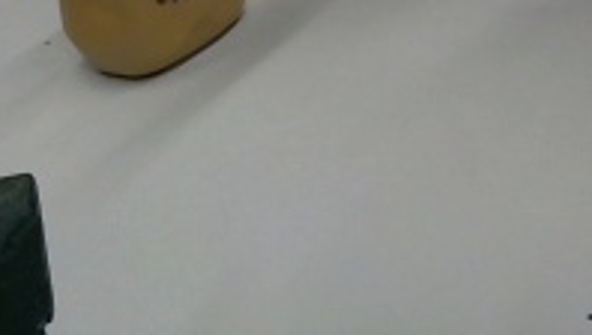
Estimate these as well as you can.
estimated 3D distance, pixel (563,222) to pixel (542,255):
1.5 cm
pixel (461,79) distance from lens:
24.8 cm
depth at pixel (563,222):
18.4 cm
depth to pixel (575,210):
18.7 cm
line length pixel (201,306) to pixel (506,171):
10.2 cm
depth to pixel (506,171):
20.4 cm
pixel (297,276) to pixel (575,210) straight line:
8.2 cm
